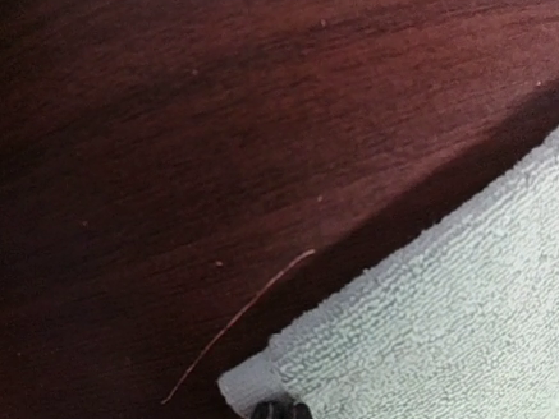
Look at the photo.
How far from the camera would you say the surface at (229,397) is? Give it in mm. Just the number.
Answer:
99
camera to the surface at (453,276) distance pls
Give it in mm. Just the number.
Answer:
104
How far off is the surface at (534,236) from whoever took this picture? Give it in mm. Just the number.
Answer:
106
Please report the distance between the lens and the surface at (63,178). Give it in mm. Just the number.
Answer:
91
